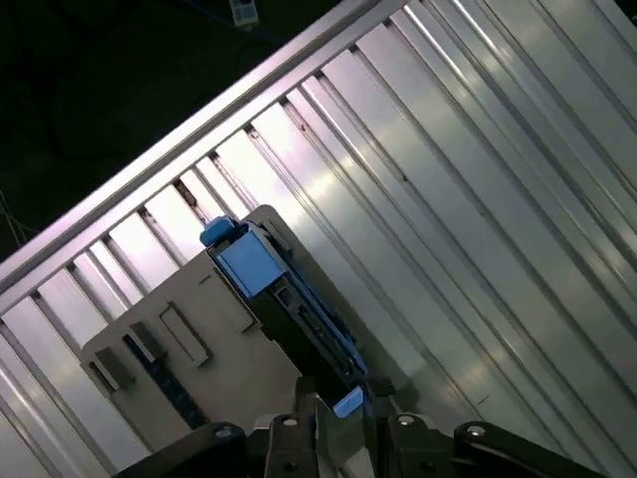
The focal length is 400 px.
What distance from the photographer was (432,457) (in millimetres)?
95

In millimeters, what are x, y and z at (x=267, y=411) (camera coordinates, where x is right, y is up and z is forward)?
(-42, -144, 337)

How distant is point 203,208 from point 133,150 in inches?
38.92

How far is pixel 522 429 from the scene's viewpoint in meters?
0.35

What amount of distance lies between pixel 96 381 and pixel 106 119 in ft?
3.65

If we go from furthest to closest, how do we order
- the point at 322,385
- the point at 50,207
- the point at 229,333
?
the point at 50,207 → the point at 229,333 → the point at 322,385

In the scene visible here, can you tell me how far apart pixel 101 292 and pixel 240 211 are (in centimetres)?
14.3

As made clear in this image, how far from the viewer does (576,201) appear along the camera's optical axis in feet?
1.17

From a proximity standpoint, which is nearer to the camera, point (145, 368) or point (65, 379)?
point (145, 368)

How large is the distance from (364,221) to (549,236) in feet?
0.55

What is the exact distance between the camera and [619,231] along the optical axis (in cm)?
35.5

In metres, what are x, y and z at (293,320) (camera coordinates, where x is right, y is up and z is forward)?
(-0.011, -0.038, 0.194)

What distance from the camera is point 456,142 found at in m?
0.36

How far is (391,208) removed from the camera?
35.4 centimetres

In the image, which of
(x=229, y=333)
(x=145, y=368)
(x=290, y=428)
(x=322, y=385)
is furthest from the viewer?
(x=229, y=333)

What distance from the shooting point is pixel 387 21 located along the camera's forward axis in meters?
0.36

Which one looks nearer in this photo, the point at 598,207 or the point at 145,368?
the point at 145,368

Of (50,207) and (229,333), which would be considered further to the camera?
(50,207)

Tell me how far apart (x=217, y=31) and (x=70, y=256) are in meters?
1.08

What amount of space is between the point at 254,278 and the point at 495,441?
0.12 metres

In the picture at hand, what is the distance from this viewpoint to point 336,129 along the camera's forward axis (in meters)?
0.36

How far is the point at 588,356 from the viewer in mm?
350

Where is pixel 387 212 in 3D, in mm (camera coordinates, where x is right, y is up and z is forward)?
(64, 28, 354)
